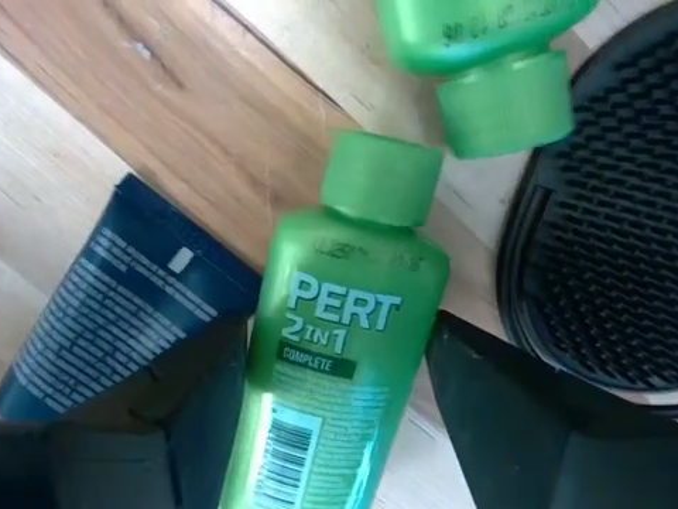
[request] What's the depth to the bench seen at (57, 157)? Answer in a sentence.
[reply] The distance between the lens and the bench seen at (57, 157) is 10.9 cm.
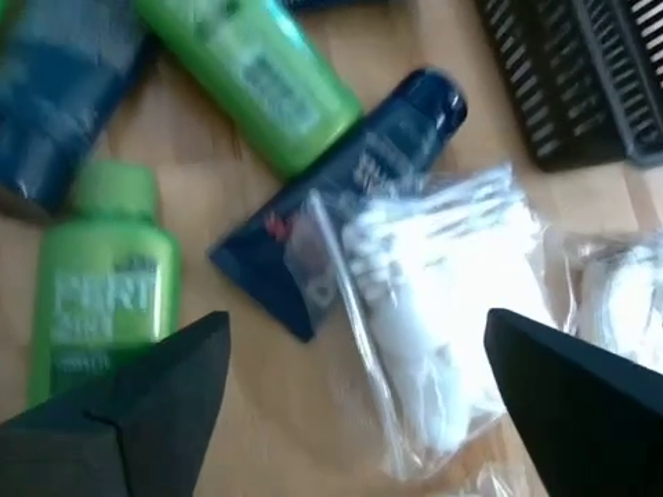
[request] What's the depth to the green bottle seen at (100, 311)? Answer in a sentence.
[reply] The distance between the lens and the green bottle seen at (100, 311) is 11.2 cm.
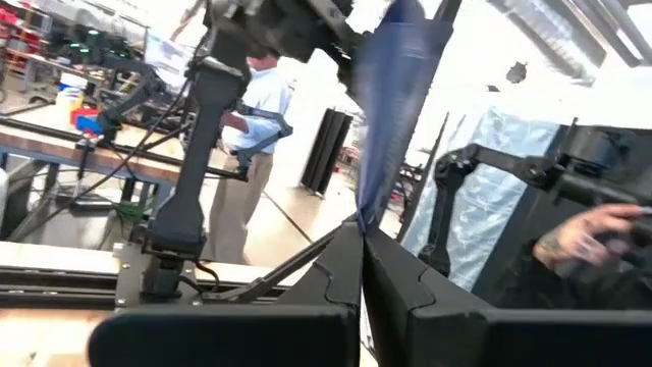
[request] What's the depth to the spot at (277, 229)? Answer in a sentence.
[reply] The distance between the lens and the spot at (277, 229) is 359.5 cm.
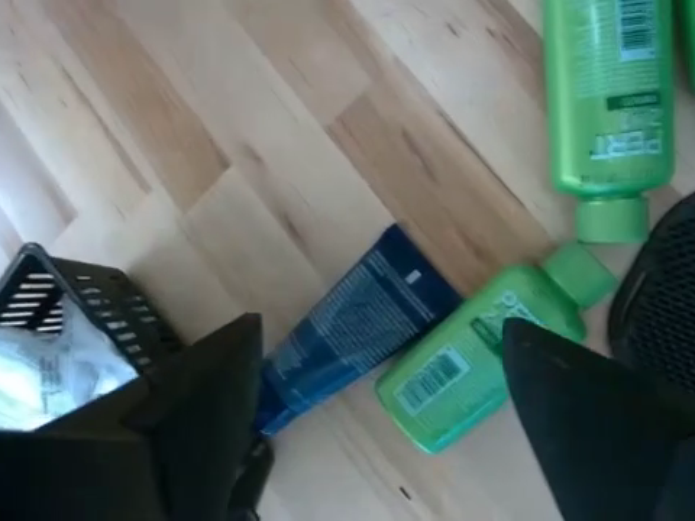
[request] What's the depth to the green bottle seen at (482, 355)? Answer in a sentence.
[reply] The distance between the lens and the green bottle seen at (482, 355) is 17.5 cm.
